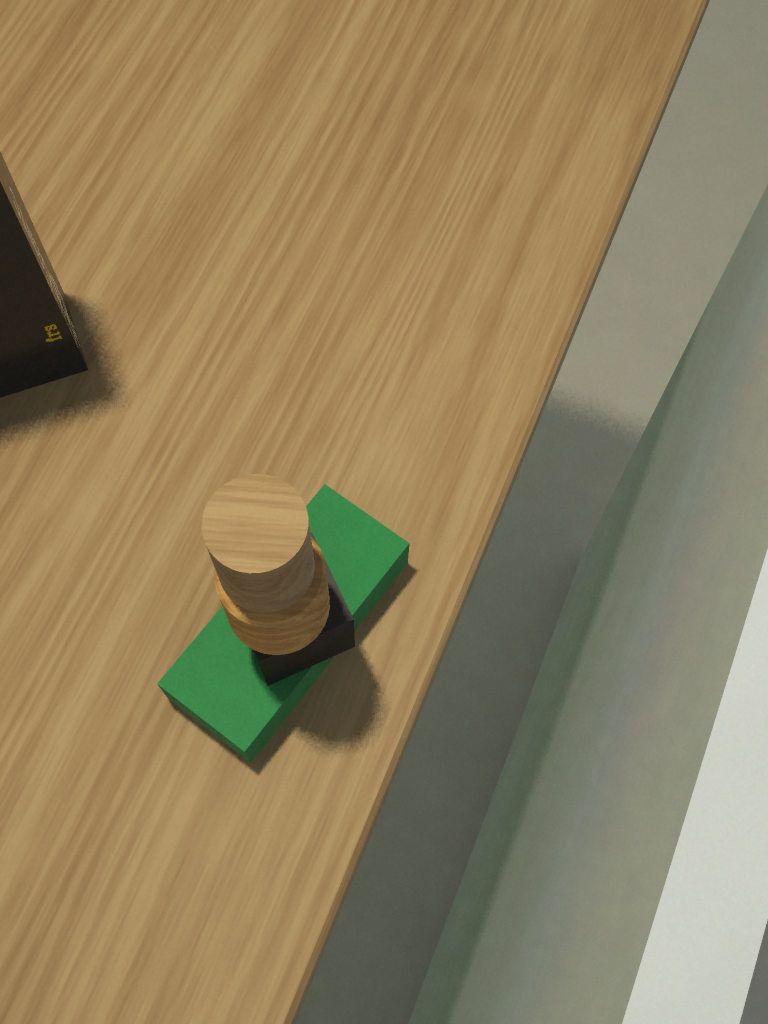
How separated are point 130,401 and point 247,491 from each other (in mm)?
154

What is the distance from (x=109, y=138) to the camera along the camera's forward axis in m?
0.47

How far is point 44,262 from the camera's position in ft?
1.28

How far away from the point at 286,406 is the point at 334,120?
0.438 feet

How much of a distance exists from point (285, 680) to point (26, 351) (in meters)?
0.15

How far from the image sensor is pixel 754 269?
52.0 centimetres

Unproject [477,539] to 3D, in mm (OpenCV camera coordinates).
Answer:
(33, 10, 404)

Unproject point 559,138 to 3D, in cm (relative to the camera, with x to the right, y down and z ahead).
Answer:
(7.2, -15.4, 47.0)

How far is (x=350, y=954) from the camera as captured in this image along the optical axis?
1.05 meters

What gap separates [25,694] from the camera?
381 millimetres

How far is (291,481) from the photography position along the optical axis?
0.41 metres

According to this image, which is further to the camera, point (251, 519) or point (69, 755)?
point (69, 755)

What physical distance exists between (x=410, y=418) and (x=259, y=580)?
0.15 meters

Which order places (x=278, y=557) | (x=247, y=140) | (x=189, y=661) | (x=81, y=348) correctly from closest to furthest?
(x=278, y=557) → (x=189, y=661) → (x=81, y=348) → (x=247, y=140)

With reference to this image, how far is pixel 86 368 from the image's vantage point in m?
0.42

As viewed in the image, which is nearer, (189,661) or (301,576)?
(301,576)

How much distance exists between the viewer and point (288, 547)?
0.920 feet

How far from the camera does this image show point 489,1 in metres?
0.50

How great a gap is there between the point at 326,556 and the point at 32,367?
13.1cm

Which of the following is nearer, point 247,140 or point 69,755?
point 69,755

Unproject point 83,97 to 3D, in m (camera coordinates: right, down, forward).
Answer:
(-0.125, -0.172, 0.476)

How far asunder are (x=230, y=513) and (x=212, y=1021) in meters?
0.17

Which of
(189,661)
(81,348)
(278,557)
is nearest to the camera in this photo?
(278,557)
